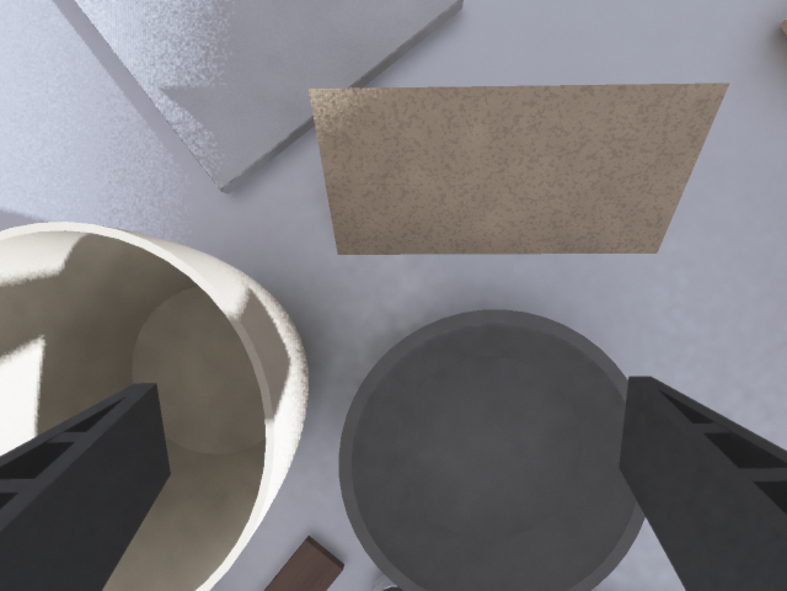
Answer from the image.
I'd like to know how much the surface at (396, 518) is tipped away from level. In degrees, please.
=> 51
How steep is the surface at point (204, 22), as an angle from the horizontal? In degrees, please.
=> 0
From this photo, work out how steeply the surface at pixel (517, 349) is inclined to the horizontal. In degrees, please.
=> 48
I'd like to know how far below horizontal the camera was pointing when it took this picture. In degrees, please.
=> 86
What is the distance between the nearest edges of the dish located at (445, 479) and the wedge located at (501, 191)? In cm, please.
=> 2.7
